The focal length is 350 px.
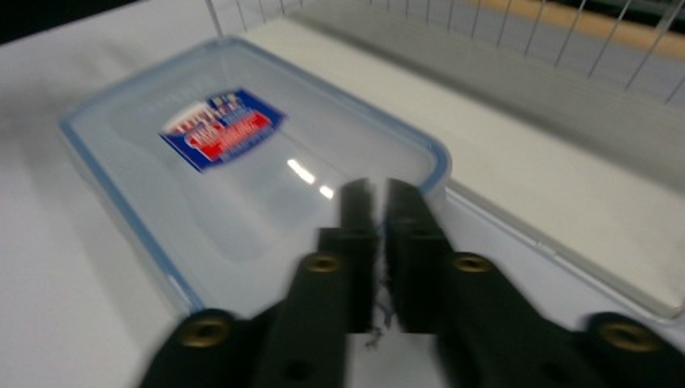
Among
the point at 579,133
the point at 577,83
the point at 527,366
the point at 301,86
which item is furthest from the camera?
the point at 577,83

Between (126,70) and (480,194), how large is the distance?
1.168 feet

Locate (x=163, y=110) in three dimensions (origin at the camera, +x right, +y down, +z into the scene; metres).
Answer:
(-0.097, -0.045, 0.190)

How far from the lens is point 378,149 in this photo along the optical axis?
16.0cm

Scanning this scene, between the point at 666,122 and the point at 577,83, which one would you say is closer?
the point at 666,122

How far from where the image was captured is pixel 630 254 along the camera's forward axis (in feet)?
0.564

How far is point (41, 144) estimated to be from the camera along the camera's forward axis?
0.928ft

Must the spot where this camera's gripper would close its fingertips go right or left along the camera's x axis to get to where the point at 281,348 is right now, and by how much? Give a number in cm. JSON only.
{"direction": "left", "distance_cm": 1.7}

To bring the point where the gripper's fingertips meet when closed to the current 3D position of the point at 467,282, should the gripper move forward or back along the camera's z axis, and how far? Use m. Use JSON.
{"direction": "back", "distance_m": 0.047}

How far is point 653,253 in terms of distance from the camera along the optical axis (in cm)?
17.2

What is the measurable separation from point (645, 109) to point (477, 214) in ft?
0.488

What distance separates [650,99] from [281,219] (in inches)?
10.94

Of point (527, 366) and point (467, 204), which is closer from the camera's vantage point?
point (527, 366)

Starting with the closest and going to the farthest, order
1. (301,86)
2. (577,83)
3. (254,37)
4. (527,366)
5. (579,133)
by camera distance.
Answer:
(527,366), (301,86), (579,133), (577,83), (254,37)

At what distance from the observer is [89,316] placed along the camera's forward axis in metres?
0.185

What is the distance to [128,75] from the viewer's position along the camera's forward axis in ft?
1.137

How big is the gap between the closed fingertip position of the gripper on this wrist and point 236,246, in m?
0.046

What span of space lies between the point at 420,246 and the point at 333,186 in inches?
2.92

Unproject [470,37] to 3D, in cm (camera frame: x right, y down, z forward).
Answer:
(11.8, -14.3, 32.1)

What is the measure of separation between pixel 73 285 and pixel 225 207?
0.133m

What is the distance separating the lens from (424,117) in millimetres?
252

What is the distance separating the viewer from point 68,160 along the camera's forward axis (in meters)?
0.267

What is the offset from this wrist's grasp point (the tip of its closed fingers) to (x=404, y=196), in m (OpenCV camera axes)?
(0.008, -0.006, -0.019)

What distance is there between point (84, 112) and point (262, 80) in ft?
0.324

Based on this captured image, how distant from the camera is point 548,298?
0.175 metres

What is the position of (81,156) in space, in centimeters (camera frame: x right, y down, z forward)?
(-12.8, -1.9, 17.2)

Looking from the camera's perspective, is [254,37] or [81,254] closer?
[81,254]
